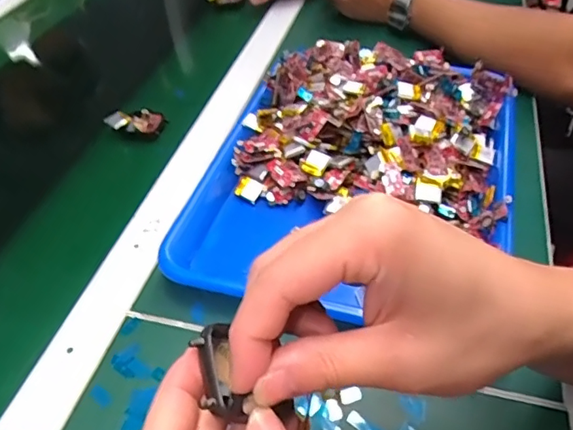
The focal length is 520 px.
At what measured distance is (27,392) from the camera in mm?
346

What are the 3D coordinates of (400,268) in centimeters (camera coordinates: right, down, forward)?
(3.9, 1.9, 18.1)

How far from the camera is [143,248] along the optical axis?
428 mm

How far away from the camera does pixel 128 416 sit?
0.330m

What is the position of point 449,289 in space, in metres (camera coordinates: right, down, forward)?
(0.057, 0.026, 0.182)

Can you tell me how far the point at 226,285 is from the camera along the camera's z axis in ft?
1.196

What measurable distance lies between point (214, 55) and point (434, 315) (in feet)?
4.105

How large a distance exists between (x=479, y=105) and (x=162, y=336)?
1.142 ft

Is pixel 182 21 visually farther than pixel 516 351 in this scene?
Yes

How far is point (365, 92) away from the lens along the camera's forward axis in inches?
19.12

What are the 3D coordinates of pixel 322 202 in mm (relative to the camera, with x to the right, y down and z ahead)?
(30, -11, 432)

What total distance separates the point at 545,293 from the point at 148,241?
31.4 cm

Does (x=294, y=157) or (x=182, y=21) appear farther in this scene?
(x=182, y=21)

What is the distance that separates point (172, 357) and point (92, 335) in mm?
61

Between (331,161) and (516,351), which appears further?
(331,161)

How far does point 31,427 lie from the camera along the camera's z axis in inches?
12.89

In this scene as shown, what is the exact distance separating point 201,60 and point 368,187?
3.354 ft

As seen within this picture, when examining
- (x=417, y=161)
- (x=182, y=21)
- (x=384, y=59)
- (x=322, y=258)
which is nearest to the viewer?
(x=322, y=258)

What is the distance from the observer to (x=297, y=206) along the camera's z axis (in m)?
0.446

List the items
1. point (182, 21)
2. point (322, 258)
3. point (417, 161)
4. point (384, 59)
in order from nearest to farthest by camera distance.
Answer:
1. point (322, 258)
2. point (417, 161)
3. point (384, 59)
4. point (182, 21)

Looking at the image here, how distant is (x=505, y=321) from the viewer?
0.185m

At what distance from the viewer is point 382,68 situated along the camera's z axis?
0.509m

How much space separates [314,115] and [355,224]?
0.954ft
